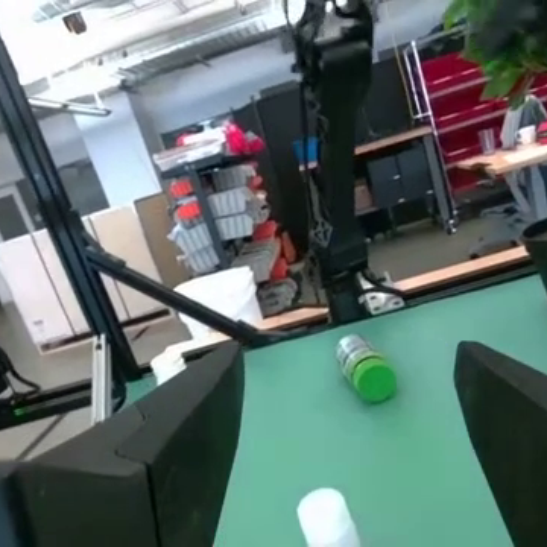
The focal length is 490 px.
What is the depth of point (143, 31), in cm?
409.9
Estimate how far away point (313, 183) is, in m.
0.661
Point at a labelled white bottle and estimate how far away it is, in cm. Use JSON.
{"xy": [327, 524], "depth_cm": 30.3}
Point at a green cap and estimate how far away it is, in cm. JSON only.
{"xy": [376, 379], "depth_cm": 51.5}
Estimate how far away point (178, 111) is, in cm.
463.9
